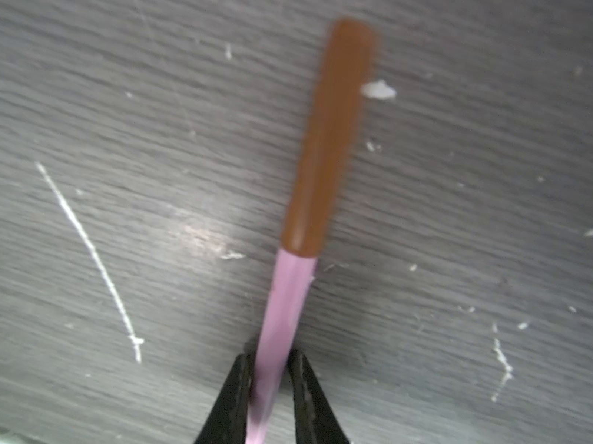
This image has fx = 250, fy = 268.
Along the viewing direction, how far away is pixel (360,302)? Use mm. A rough figure will do.
89 mm
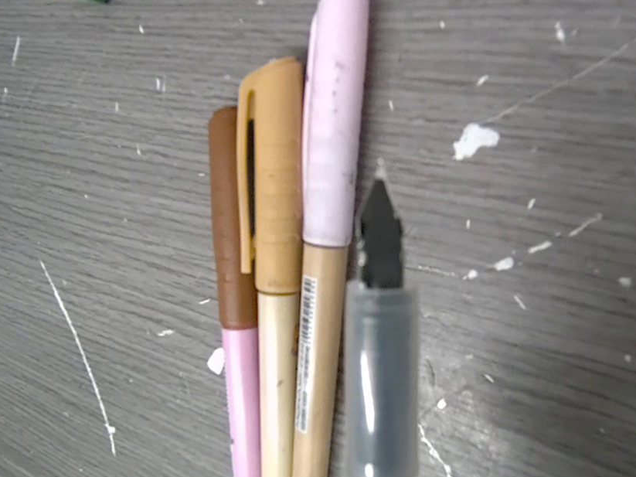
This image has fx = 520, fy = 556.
Along the viewing direction, how far away is pixel (166,84)? Use mm. A rough figure will do.
177 mm
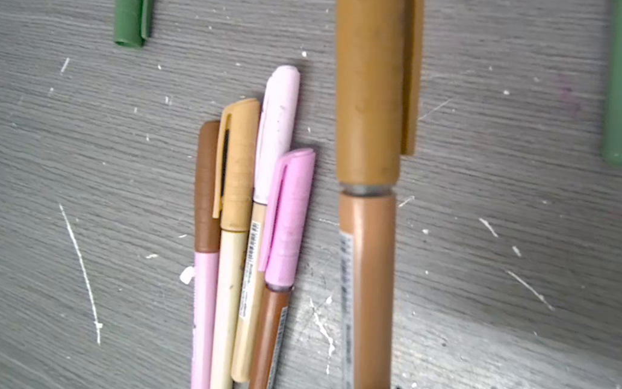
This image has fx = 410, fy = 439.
Along the viewing direction, how far away is pixel (349,157)? Use mm. A rough figure will do.
76 mm
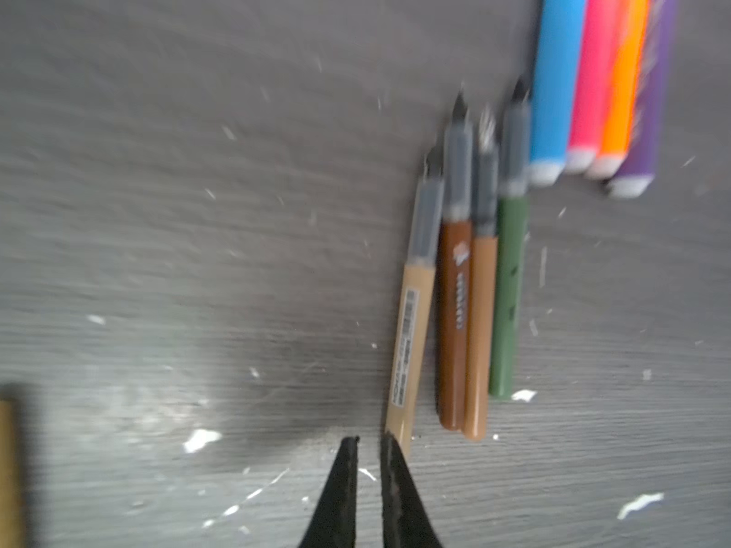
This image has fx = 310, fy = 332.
Along the viewing direction, how far away is pixel (617,180)? Use mm. A rough figure will do.
135 mm
